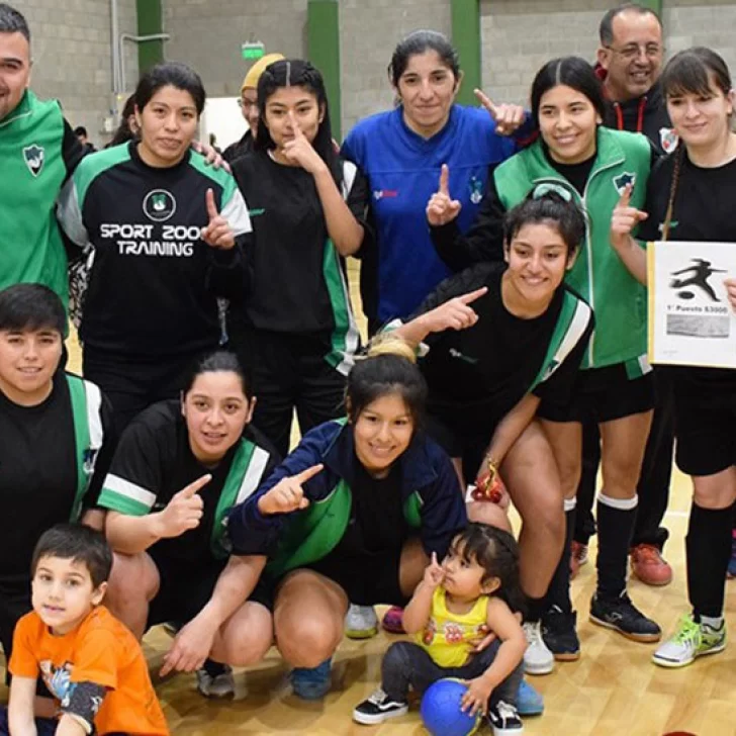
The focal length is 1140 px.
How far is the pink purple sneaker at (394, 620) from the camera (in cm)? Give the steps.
Edge pixels: (393, 606), (393, 634)
True size parallel to the image plane ~ 9.1 cm
Size in pixels = 634 - 606 = 28 px
Distance = focal length * true size / size in pixels = 1140 * 9.1 / 28 = 370.5 cm
